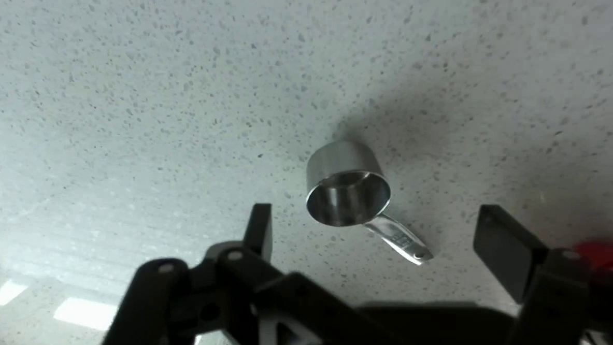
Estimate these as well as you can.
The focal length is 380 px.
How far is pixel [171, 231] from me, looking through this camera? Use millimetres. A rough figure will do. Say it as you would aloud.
three hundred eighteen millimetres

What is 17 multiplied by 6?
17 multiplied by 6 is 102.

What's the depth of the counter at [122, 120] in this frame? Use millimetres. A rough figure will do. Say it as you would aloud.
two hundred eighty-two millimetres

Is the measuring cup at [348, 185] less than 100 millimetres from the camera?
nope

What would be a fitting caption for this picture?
A metal measuring cup lies on a speckled surface in front of a black robotic gripper.

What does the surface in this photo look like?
It is a smooth, pale grey surface covered in small darker speckles.

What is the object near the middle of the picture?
It is a small silver-coloured metal measuring cup with a handle.

